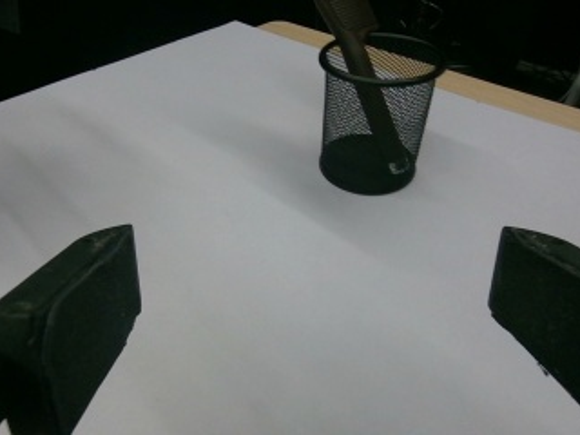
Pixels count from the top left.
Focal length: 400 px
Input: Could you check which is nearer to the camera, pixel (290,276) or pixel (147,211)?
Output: Pixel (290,276) is nearer.
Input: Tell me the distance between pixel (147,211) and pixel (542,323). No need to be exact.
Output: roughly 28 cm
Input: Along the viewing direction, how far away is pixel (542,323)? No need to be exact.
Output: Approximately 8 cm.
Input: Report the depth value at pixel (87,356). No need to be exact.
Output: Roughly 7 cm.
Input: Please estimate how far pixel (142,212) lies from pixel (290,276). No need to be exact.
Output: Roughly 13 cm.
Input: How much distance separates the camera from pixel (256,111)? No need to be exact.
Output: 42 cm from the camera.
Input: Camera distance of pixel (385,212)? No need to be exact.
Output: The camera is 30 cm from pixel (385,212).
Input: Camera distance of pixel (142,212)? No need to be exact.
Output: It's 31 cm away.
